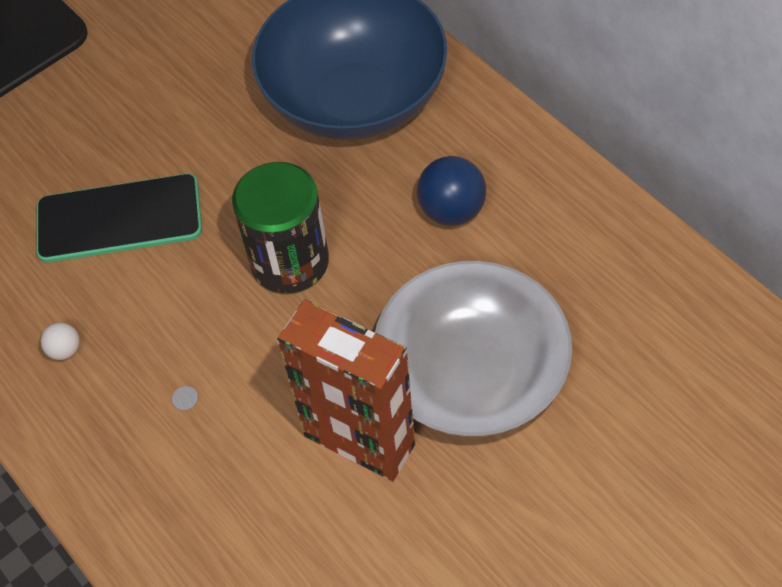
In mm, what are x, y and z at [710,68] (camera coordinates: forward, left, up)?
(1292, -347, 244)

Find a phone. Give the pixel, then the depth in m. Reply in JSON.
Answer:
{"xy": [117, 218], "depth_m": 1.141}

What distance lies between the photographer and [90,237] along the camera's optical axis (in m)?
1.13

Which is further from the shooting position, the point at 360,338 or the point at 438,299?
the point at 438,299

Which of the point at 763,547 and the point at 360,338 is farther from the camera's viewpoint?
the point at 763,547

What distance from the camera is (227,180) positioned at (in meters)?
1.17

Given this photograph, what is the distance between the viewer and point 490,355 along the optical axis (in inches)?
41.27

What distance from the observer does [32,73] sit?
1.25 meters

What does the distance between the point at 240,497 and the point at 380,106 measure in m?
0.43

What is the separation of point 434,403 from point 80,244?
14.77 inches

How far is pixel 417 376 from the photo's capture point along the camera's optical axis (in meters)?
1.04

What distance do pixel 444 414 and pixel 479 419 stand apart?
0.099 ft

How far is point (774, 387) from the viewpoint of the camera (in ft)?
3.35

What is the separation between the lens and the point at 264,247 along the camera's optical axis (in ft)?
3.37

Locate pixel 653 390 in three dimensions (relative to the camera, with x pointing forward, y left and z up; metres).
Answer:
(1.027, -0.227, -0.084)

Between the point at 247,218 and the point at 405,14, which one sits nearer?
the point at 247,218

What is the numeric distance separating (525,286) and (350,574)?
291mm

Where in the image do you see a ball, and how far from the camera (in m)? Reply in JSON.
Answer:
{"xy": [451, 190], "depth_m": 1.074}

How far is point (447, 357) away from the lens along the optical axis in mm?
1050
